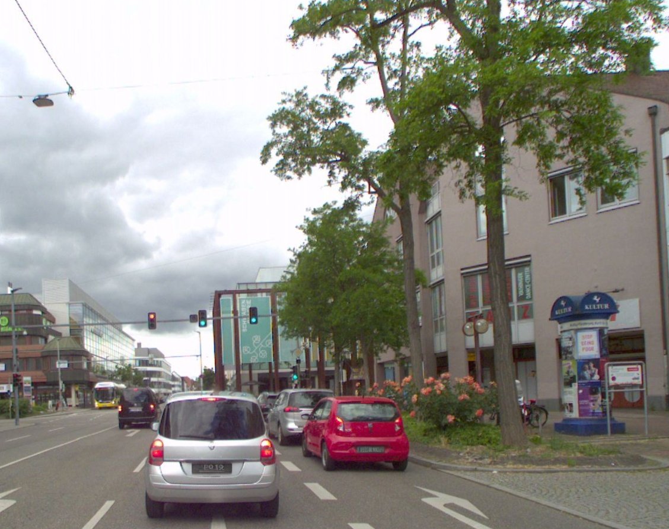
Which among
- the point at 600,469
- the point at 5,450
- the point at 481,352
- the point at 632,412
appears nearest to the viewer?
the point at 600,469

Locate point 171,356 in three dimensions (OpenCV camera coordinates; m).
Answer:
(-18.39, 9.81, 62.19)

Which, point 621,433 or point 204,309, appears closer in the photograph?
point 621,433

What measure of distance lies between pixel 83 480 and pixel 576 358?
15.1m

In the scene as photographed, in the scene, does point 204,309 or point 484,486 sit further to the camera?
point 204,309

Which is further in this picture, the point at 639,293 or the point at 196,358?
the point at 196,358

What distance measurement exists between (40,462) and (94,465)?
5.05 feet

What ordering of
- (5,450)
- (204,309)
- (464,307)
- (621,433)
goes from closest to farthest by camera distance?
(5,450), (621,433), (464,307), (204,309)

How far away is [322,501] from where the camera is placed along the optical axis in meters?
7.62

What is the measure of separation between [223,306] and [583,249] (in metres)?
42.6

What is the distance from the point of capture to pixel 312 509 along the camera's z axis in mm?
7058

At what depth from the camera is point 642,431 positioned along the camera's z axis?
60.9 ft

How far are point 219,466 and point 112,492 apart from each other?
2751 millimetres

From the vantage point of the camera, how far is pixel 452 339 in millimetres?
31595

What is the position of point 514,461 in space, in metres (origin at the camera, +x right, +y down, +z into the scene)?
(3.24, 3.63, 11.24)

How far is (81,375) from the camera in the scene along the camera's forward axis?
66510mm

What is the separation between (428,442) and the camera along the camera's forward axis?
14.5 metres

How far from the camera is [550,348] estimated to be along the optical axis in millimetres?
28877

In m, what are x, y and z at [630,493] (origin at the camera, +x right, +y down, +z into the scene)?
(4.12, 3.27, 8.91)

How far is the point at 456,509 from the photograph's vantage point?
7.54m

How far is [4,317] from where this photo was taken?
70652 millimetres

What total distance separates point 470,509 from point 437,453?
5.13 meters

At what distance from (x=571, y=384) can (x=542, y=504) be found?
11618 millimetres
